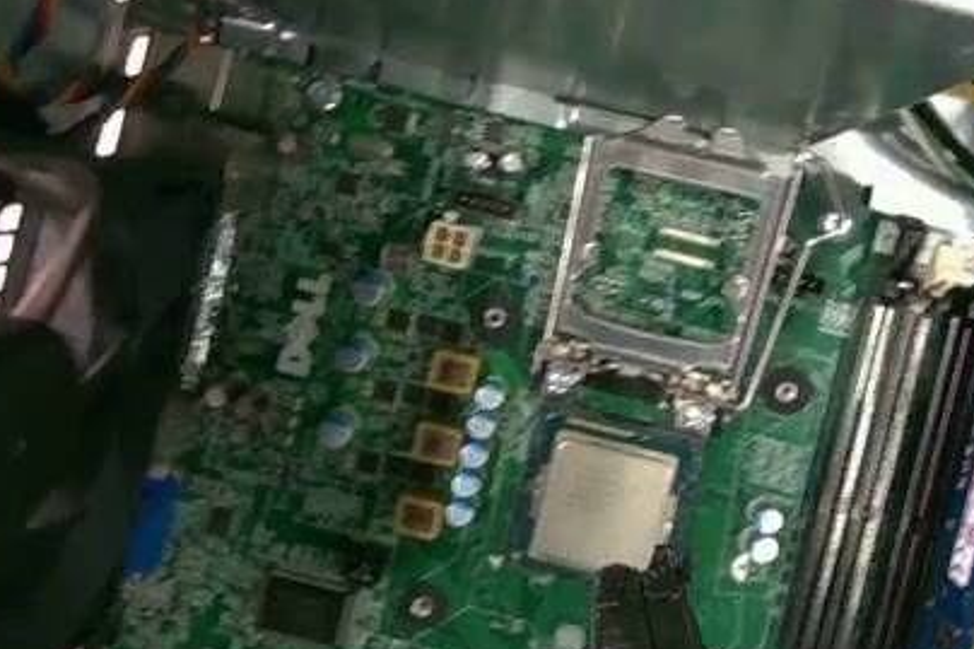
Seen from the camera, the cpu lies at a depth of 23.5 cm.
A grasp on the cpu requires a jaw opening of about 3.3 cm.
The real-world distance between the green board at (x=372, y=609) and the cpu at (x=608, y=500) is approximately 6.6 cm.
